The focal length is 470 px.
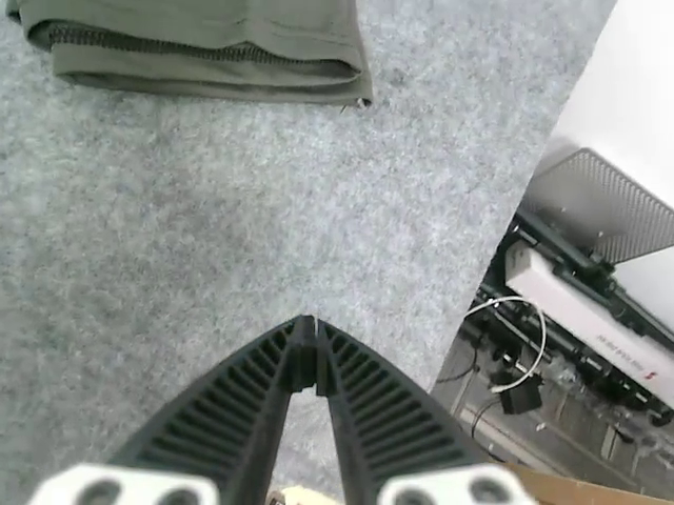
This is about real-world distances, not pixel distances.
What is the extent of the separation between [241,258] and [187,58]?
9.0 cm

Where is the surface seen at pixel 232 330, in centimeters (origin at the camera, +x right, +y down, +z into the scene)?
(-4.9, 3.4, 20.5)

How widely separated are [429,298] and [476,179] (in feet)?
0.242

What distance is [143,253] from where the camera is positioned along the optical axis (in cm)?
20.3

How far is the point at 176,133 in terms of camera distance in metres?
0.219

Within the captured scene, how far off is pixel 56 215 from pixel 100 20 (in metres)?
0.081

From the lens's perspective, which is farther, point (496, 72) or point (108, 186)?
point (496, 72)

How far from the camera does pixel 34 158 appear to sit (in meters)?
0.200

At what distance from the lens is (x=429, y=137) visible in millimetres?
257

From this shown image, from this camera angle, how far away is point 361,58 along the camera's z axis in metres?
0.243

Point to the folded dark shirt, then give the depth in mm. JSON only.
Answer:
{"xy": [201, 43], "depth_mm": 207}

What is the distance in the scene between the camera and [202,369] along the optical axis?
0.198 metres

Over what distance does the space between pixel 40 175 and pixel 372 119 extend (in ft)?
0.508

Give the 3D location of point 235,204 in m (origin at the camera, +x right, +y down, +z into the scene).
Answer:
(-0.051, -0.022, 0.219)

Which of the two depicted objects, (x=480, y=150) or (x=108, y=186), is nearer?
(x=108, y=186)

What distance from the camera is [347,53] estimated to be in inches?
9.13

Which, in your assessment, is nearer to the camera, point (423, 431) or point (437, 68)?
point (423, 431)

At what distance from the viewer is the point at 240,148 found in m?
0.226
